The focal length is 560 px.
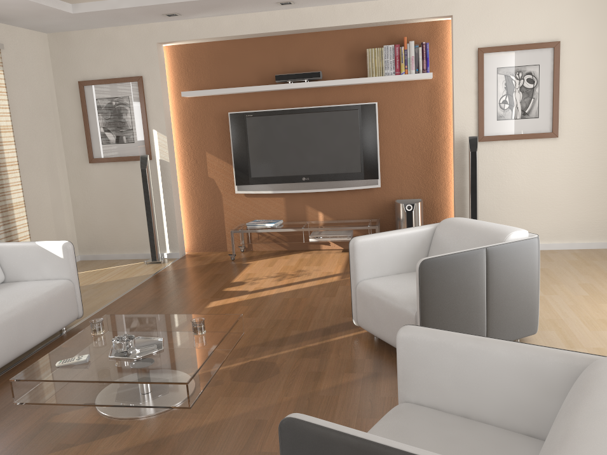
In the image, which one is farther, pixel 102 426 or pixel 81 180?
pixel 81 180

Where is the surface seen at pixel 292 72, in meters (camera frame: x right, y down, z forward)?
(-0.11, -1.63, 5.96)

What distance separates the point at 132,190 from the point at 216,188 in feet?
3.02

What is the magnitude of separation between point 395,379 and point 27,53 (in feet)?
16.3

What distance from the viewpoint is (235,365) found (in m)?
3.40

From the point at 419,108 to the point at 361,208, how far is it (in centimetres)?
119

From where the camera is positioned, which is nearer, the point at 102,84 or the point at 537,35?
the point at 537,35

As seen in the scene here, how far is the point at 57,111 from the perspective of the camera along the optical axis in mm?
6213

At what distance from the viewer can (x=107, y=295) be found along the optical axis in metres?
5.03

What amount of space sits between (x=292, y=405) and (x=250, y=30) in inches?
160

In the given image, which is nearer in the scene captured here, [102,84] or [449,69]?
[449,69]

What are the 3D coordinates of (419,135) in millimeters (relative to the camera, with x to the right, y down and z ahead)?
(1210, -962, 5862)

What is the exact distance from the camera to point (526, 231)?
133 inches

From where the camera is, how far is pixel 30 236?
570cm

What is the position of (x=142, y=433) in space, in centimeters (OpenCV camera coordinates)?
(-77, 99, 271)

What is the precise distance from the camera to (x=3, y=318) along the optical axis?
3.45m

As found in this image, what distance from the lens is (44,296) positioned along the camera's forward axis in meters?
3.85

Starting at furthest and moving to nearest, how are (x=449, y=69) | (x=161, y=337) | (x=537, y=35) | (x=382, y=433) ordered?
(x=449, y=69) → (x=537, y=35) → (x=161, y=337) → (x=382, y=433)

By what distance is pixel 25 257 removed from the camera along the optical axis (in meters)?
4.22

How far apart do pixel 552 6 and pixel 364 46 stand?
178 cm

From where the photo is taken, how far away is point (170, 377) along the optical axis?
2.60m

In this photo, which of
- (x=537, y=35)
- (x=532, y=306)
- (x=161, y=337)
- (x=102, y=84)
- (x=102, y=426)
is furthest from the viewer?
(x=102, y=84)

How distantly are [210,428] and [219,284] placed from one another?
2512mm
